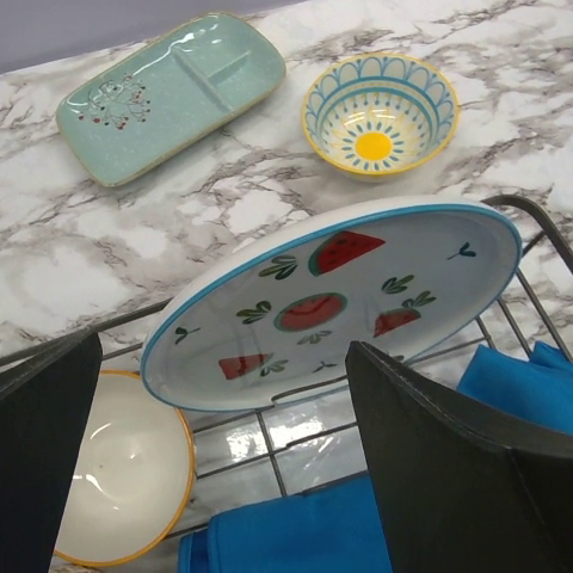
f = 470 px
1. If the camera were level and pointing due south, would the orange-rimmed bowl located at (134, 468) be toward the east or west?
east
2. To tow the plate located at (394, 273) closer to the centre of the photo, which side of it should the rope be tied to, right or left?
left
3. If you swept your gaze across the photo from one side edge to the other, which edge, left or right, should you start from to reach the orange-rimmed bowl located at (134, 468) as late as possible?
right
